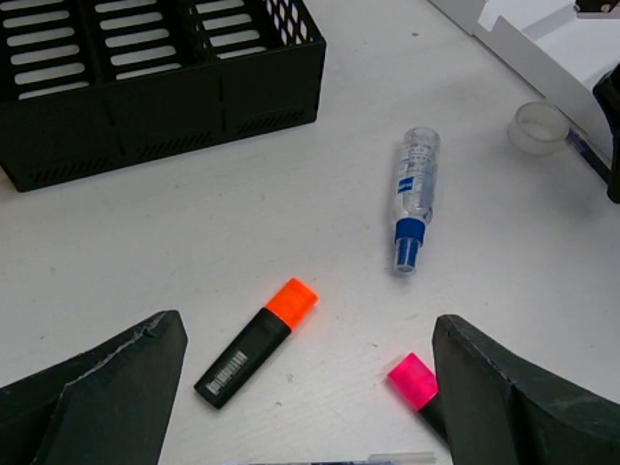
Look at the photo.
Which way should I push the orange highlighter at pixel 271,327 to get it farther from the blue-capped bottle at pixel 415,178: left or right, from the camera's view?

left

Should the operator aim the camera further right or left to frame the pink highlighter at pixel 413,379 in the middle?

right

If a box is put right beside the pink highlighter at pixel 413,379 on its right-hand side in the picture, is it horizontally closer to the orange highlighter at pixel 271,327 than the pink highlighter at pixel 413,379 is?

no

